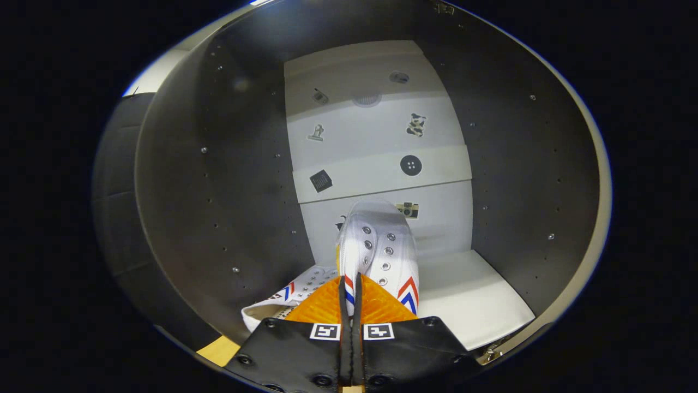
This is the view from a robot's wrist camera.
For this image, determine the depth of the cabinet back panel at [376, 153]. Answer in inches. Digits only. 12.1
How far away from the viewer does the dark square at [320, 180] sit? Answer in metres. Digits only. 0.332
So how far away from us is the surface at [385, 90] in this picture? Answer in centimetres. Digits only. 28.3
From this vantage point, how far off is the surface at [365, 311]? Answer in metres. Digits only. 0.086
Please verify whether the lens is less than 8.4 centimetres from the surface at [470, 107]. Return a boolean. false
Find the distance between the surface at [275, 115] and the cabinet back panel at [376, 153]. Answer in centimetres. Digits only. 21.5
